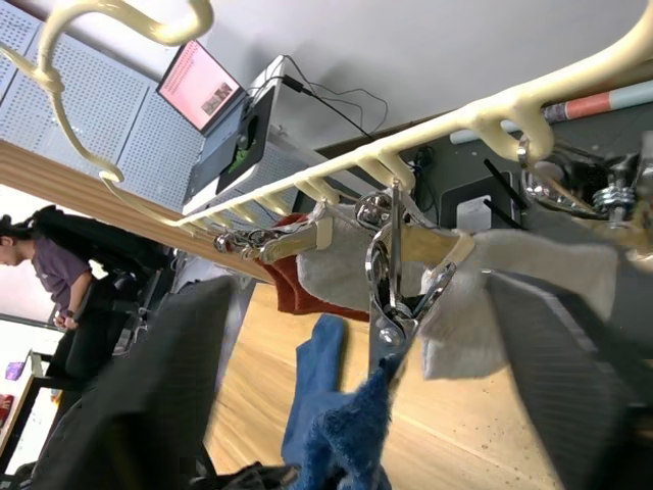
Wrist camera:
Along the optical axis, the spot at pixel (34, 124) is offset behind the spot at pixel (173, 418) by 53.3 inches.
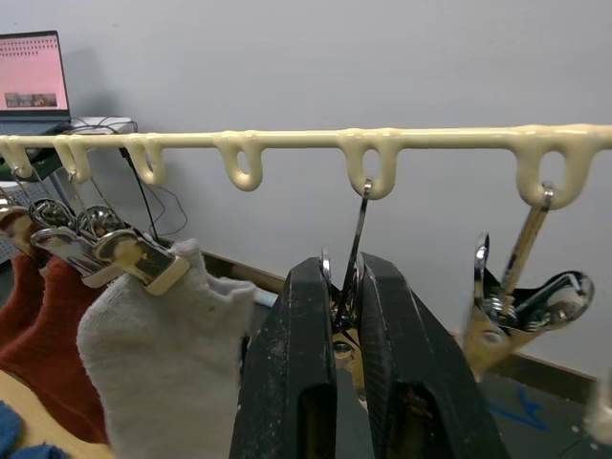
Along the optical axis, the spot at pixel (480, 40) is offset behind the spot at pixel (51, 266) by 19.8 inches.
